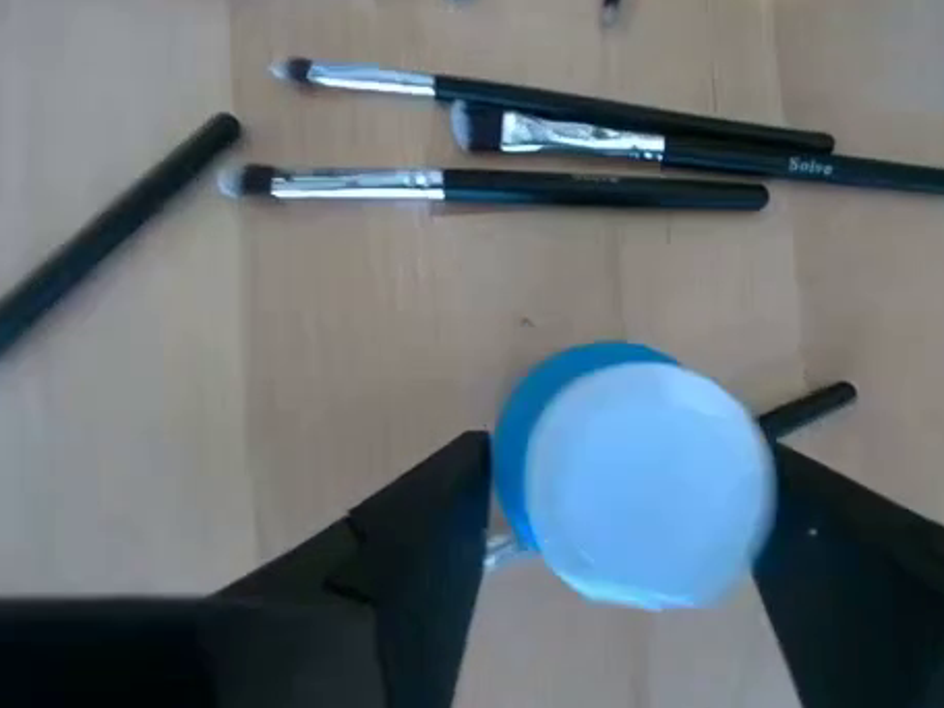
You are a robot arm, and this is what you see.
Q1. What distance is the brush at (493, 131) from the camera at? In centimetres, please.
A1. About 16.8 centimetres.

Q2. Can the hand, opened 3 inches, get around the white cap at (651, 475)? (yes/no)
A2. Yes.

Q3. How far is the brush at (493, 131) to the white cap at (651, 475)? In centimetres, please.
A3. About 11.6 centimetres.

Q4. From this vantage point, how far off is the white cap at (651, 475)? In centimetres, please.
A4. About 7.8 centimetres.

